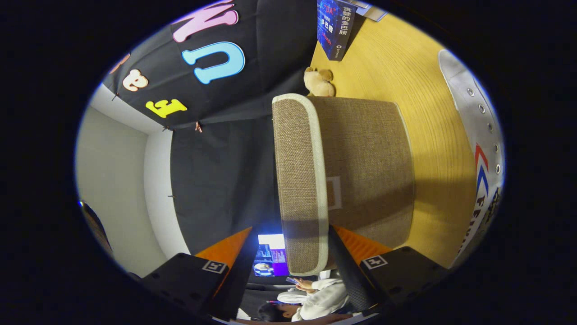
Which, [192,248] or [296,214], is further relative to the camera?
[192,248]

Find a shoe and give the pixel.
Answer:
[478,135]

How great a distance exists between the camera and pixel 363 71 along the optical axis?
0.23 meters

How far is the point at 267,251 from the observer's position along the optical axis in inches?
34.88

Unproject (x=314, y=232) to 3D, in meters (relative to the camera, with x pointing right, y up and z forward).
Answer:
(0.021, -0.070, 0.127)

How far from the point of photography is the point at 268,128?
3.643 ft

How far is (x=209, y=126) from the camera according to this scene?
1119mm

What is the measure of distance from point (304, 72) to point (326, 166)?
89.4cm

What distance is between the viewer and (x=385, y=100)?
209 mm

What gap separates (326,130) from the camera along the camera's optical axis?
161mm

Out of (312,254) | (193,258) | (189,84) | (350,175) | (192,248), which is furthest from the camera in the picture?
(192,248)

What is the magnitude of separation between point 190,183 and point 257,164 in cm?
66.6

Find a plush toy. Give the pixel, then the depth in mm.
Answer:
(319, 82), 417 mm

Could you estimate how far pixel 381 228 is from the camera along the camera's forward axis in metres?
0.16

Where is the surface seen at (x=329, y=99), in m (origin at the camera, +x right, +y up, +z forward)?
(0.046, 0.098, 0.162)

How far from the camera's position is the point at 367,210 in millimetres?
162

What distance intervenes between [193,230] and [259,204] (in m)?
0.76

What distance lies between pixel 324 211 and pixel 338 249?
4.3 cm

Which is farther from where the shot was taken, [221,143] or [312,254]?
[221,143]

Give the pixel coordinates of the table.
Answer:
(432, 135)

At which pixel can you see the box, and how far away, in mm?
(360,171), 163 mm
